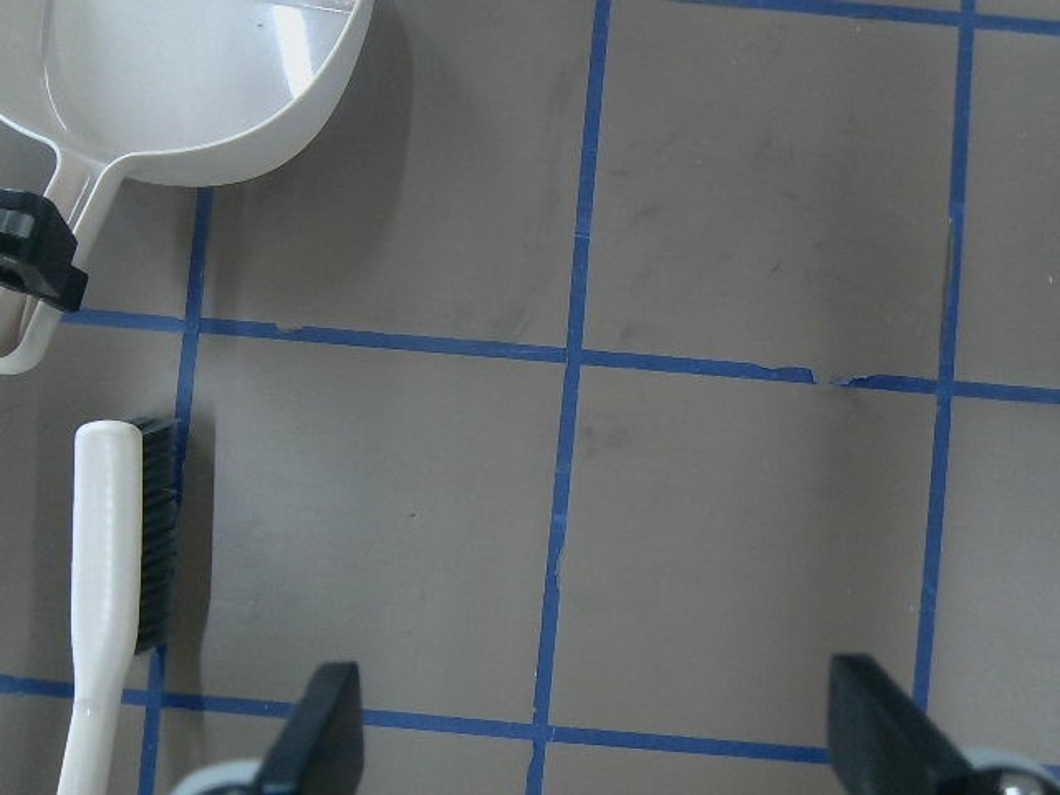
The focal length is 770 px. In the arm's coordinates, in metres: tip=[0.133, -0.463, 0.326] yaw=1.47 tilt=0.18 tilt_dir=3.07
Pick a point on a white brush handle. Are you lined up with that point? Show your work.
White brush handle: at (108, 448)
Going straight down, the gripper lands at: (558, 531)
Offset right in the picture ≈ -0.256 m
Offset up in the picture ≈ 0.056 m
Picture right, in the arm's axes = (cos(yaw), sin(yaw)) = (cos(1.47), sin(1.47)) = (0.101, 0.995)
Picture up, in the arm's axes = (-sin(yaw), cos(yaw)) = (-0.995, 0.101)
Move = offset right × picture right + offset up × picture up = -0.256 × (0.101, 0.995) + 0.056 × (-0.995, 0.101) = (-0.082, -0.249) m
Target = tip + move = (0.133, -0.463) + (-0.082, -0.249) = (0.051, -0.712) m
Distance to move = √((-0.082)² + (-0.249)²) = 0.262 m
Lined up (within 0.02 m)? 0.262 ≥ 0.02, so no
